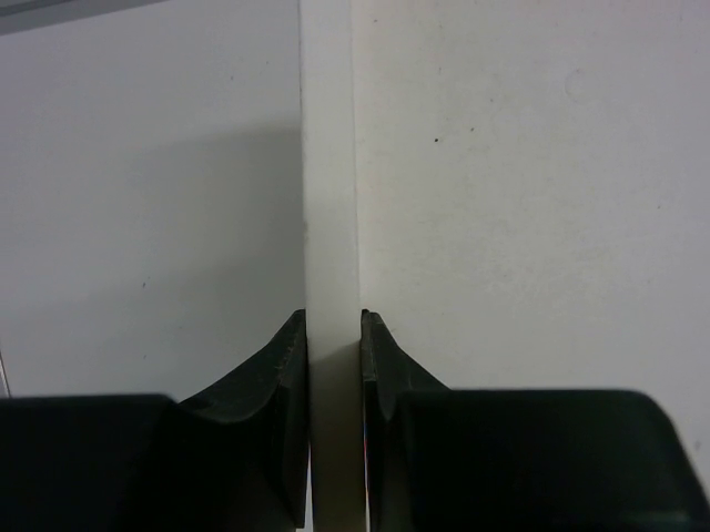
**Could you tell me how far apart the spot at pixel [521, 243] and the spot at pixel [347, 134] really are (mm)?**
Roughly 75 mm.

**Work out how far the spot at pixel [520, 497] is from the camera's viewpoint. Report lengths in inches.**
Roughly 1.2 in.

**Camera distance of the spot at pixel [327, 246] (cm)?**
Roughly 11.9 cm.

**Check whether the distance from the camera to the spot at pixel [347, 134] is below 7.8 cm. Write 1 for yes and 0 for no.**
0

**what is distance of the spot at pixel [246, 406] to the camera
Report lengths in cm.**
Roughly 7.2 cm.

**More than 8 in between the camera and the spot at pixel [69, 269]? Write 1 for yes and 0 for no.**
1

